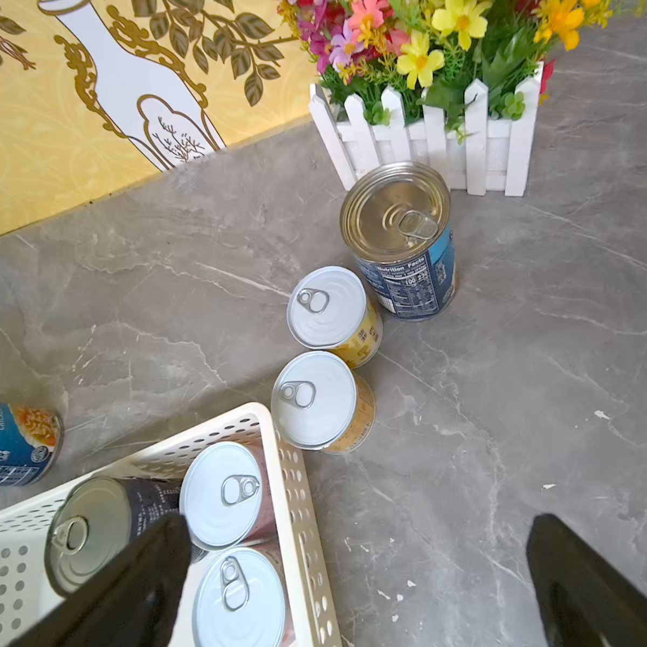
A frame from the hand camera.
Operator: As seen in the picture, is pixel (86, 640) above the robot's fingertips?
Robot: No.
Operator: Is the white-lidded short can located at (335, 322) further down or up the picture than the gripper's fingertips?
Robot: The white-lidded short can located at (335, 322) is further up in the picture.
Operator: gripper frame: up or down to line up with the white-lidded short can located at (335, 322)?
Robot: In the gripper's own frame, the vertical direction toward the white-lidded short can located at (335, 322) is down.
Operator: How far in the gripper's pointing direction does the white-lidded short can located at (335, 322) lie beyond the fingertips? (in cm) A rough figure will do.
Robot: The gripper's remaining advance to be level with the white-lidded short can located at (335, 322) is 23 cm.
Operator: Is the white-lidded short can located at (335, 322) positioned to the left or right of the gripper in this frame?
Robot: To center on the white-lidded short can located at (335, 322), the arm must translate left.
